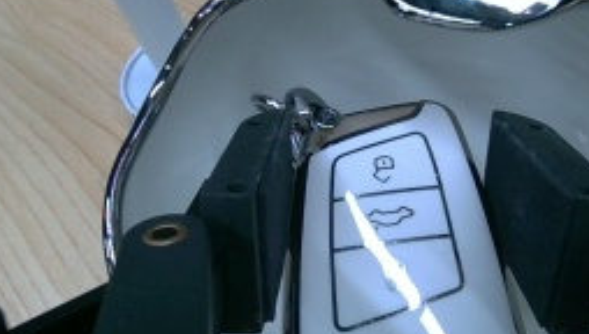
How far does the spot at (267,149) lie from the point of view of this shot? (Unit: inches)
Approx. 3.4 in
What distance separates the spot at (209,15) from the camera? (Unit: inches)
Approx. 4.7 in
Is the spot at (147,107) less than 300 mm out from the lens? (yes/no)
Yes
